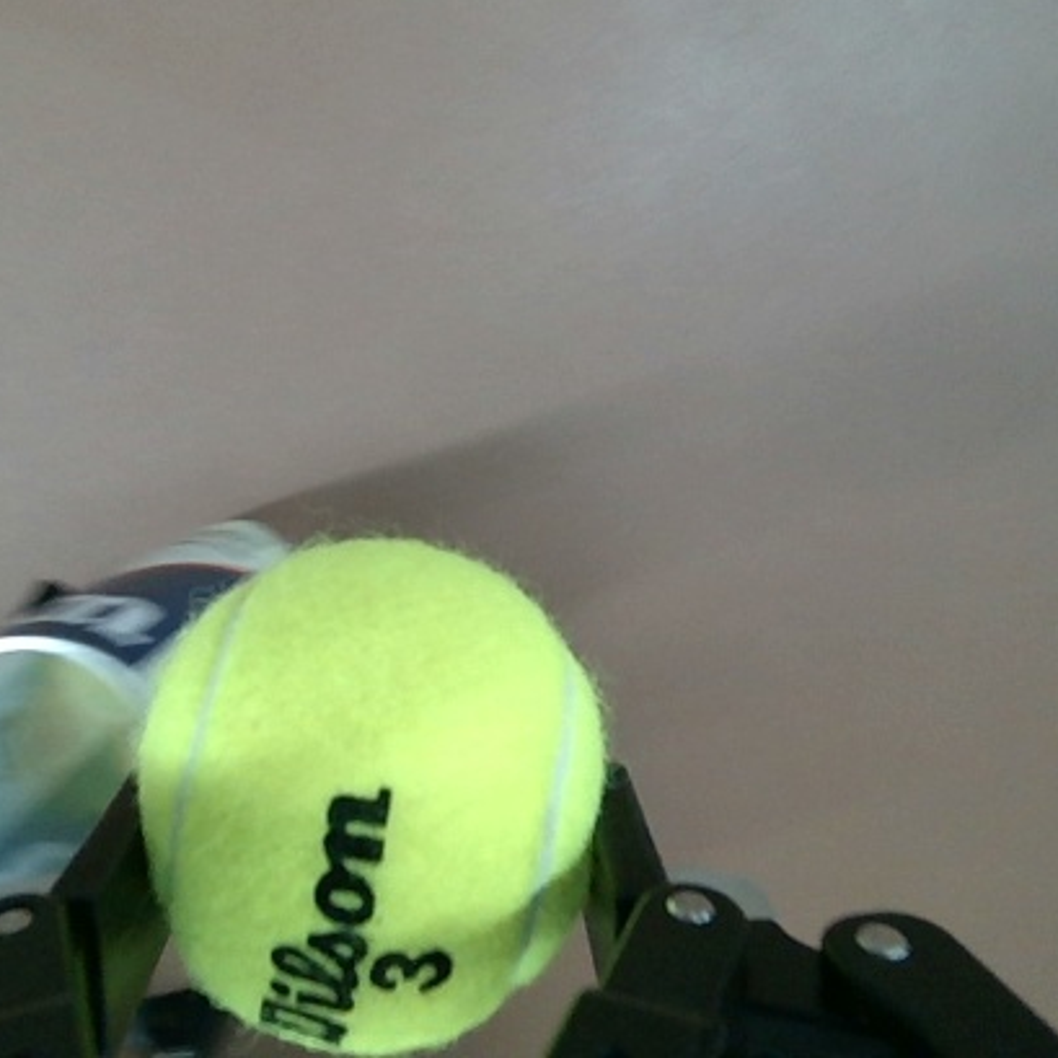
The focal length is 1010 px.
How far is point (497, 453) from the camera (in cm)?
41.7
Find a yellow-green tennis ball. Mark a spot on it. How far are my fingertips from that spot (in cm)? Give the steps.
Where the fingertips would meet: at (377, 805), depth: about 16.4 cm
Yellow-green tennis ball: at (371, 759), depth: about 12.6 cm
Forward = object depth - fingertip depth = 12.6 - 16.4 = -3.8 cm
Right of the fingertips: about 0.2 cm
Down from the fingertips: about -2.0 cm
Distance = sqrt(forward^2 + right^2 + down^2) = sqrt((-3.8)^2 + 0.2^2 + (-2.0)^2) = 4.3 cm
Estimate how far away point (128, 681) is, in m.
0.210
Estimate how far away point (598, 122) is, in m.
0.399
